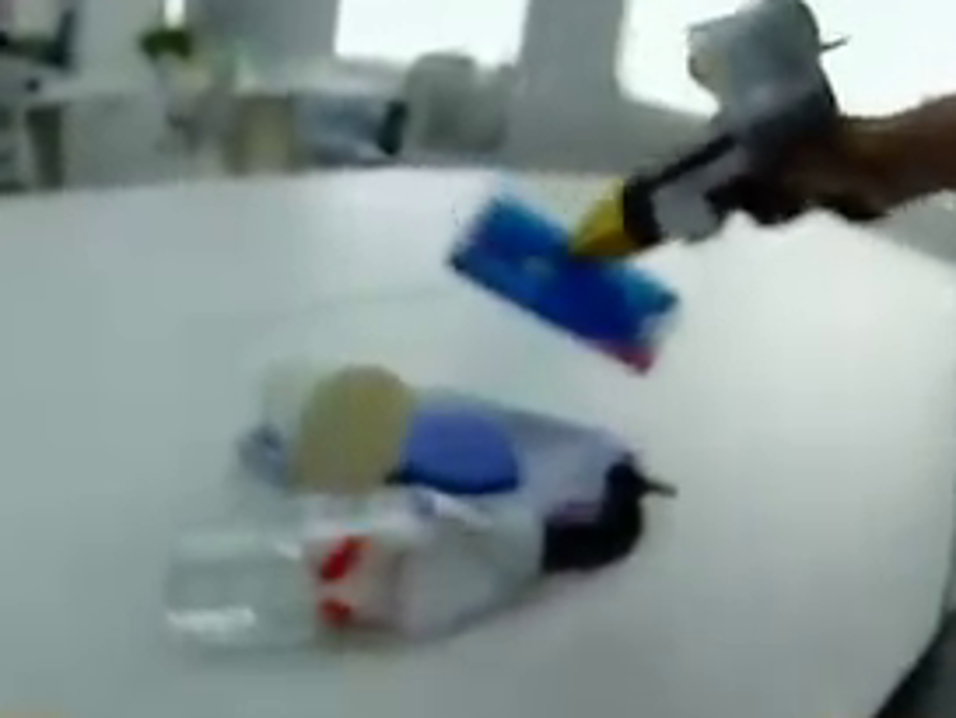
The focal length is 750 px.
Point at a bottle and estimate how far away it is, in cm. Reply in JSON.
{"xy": [393, 562], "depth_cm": 31.6}
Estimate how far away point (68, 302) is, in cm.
63.5
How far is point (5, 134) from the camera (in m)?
2.558
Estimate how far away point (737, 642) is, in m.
0.350
